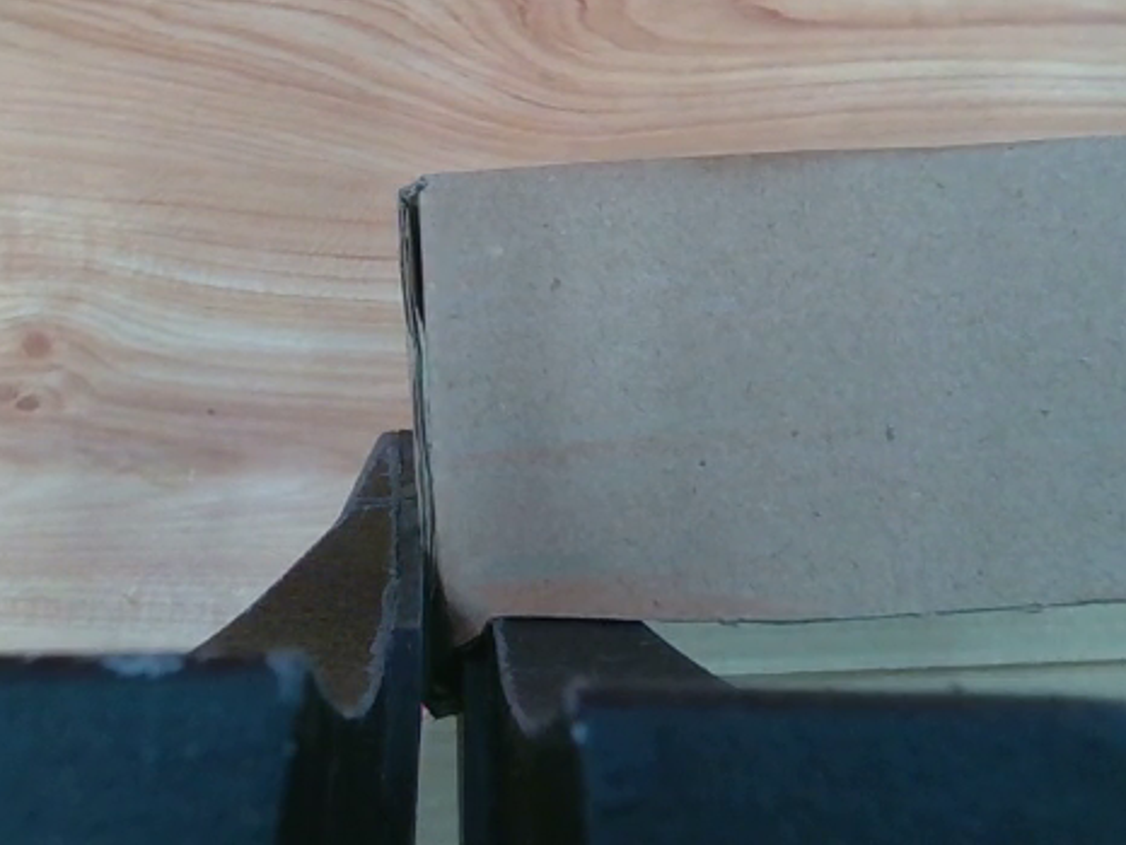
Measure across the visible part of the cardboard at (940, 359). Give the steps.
Physical span ≈ 4.3 cm
Edges: (929, 151), (954, 610)
Apparent span = √((954 - 929)² + (610 - 151)²) = 460 px
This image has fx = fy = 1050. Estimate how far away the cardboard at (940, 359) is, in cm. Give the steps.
Distance from the camera = focal length × physical span / apparent span = 1050 × 4.3 / 460 = 9.8 cm
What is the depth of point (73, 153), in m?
0.211
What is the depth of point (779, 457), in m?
0.093
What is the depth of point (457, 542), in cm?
9.3
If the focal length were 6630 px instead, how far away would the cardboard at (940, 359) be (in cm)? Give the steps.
Distance from the camera = focal length × physical span / apparent span = 6630 × 4.3 / 460 = 62.0 cm
